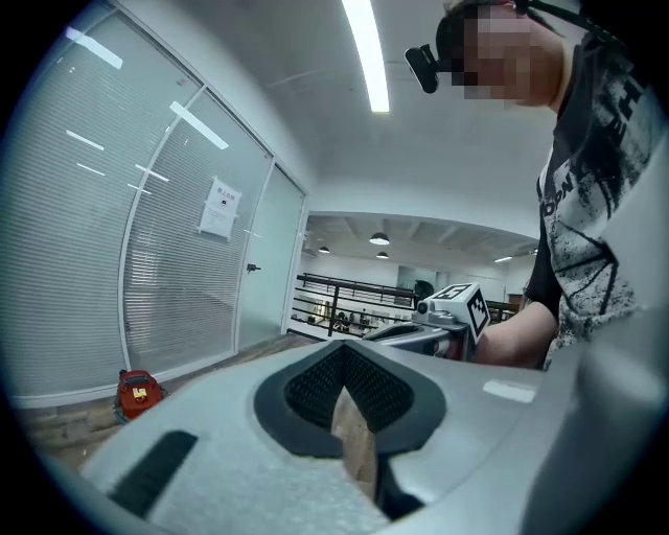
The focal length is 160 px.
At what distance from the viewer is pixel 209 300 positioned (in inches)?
47.00

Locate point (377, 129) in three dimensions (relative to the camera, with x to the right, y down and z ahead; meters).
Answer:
(0.670, -2.378, 2.224)

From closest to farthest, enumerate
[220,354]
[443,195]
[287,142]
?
[220,354] < [287,142] < [443,195]

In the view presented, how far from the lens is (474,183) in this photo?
77.40 inches

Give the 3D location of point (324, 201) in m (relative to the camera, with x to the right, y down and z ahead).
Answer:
(-0.261, -1.096, 2.614)

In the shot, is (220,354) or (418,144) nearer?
(220,354)

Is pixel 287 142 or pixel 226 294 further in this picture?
pixel 287 142

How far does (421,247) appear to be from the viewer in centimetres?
456.6

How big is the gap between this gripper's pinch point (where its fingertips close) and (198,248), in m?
1.519

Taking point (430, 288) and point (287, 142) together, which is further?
point (287, 142)

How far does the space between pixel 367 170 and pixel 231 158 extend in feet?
6.879

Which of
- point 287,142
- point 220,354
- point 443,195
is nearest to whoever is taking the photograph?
point 220,354

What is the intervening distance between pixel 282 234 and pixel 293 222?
1.041 ft

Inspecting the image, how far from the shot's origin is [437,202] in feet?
6.910

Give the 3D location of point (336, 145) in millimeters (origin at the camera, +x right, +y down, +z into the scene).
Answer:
(-71, -2340, 2679)

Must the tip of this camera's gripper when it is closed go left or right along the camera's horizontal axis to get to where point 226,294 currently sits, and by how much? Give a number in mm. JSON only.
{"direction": "left", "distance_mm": 1151}

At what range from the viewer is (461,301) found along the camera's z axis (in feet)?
0.628

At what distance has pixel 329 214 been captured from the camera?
2651 mm

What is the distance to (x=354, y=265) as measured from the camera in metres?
4.792

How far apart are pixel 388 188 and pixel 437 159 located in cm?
109.4

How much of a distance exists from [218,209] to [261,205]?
1.919 ft

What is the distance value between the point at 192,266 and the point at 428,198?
300.1 centimetres

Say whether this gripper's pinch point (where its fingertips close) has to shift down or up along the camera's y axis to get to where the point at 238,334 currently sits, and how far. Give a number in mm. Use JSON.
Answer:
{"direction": "down", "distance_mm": 758}

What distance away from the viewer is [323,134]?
8.021 feet

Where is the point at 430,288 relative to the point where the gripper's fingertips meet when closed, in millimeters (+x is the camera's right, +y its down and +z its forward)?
(962, 213, 1436)

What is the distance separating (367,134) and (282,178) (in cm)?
179.5

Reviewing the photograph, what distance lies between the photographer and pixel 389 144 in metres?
2.420
